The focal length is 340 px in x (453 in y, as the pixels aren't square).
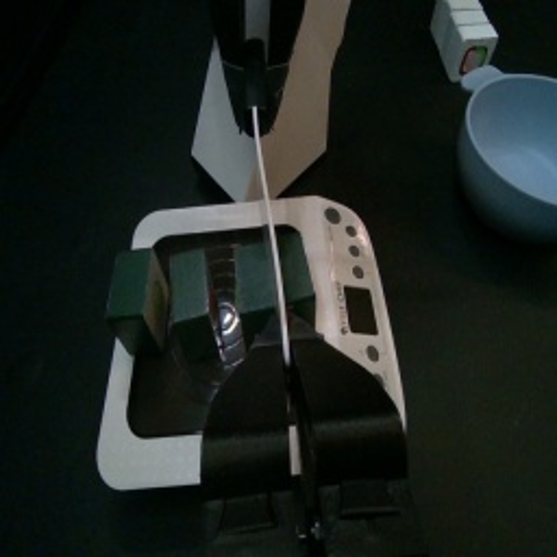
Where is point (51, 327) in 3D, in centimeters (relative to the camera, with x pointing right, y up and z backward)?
(-16.5, -2.5, -24.4)

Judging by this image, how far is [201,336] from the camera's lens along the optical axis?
18.3cm

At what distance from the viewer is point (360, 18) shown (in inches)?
16.33

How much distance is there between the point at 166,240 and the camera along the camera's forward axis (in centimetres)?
23.2

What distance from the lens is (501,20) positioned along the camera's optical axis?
0.40m

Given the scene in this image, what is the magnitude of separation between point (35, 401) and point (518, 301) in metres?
0.33

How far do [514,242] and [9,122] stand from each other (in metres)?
0.48

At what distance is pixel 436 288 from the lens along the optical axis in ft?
0.81

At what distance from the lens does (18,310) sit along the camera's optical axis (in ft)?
0.82

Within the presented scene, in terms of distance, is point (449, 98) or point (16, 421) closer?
point (16, 421)

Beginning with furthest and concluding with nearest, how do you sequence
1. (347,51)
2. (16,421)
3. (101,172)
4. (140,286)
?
(347,51) → (101,172) → (16,421) → (140,286)

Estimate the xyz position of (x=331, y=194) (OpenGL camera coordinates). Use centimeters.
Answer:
(4.4, 5.5, -29.0)

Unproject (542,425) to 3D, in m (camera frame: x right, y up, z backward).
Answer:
(0.159, -0.066, -0.204)

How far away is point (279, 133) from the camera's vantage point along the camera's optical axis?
0.826 feet

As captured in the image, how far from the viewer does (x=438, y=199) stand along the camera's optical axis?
0.934 feet

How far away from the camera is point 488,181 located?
0.776ft

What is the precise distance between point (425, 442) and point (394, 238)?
0.386 feet

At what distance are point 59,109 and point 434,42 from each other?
1.367 feet

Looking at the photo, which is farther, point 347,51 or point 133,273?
point 347,51

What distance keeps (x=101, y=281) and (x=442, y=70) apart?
37.0 cm

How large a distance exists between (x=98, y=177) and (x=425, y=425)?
0.31 meters

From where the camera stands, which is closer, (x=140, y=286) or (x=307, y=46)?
(x=140, y=286)

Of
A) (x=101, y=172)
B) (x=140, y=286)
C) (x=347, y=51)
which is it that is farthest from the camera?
(x=347, y=51)
